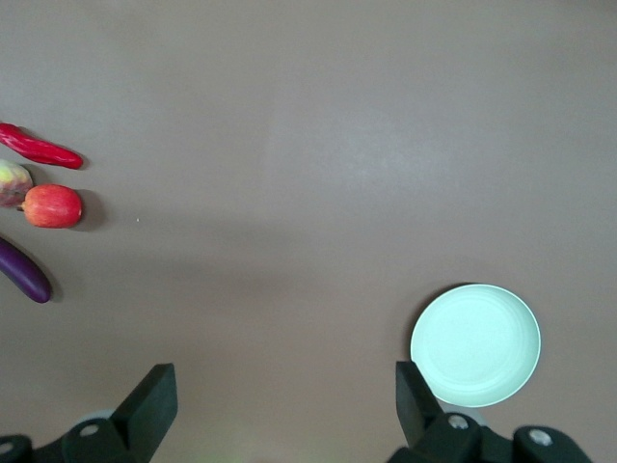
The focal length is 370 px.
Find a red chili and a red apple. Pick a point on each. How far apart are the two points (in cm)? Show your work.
Red chili: at (37, 149), depth: about 59.4 cm
Red apple: at (52, 206), depth: about 57.6 cm
Offset in the image plane: about 10.0 cm
Depth offset = 59.4 - 57.6 = 1.8 cm
Straight-line distance = sqrt(offset in the image plane^2 + depth offset^2) = sqrt(10.0^2 + 1.8^2) = 10.2 cm
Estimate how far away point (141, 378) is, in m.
0.682
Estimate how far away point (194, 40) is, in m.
0.607
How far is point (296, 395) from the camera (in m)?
0.683
